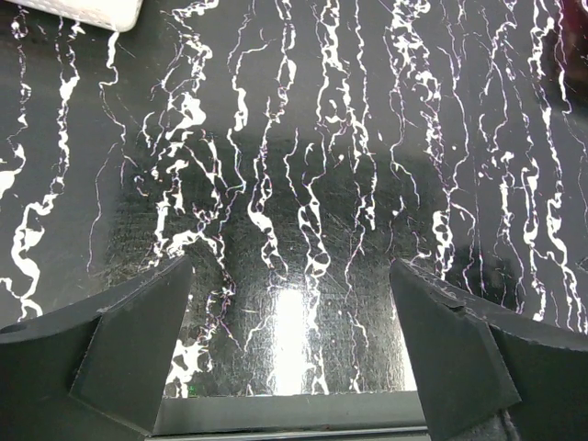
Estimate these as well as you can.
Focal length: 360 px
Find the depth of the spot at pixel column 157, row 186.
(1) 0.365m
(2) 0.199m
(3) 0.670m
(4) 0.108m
(1) 0.365m
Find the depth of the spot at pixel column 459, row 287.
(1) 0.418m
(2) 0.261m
(1) 0.418m
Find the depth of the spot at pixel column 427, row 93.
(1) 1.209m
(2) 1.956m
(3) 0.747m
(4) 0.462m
(4) 0.462m
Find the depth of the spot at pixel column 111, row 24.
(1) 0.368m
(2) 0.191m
(1) 0.368m
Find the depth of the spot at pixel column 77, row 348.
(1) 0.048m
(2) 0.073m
(2) 0.073m
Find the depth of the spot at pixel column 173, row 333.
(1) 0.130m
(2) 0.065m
(1) 0.130m
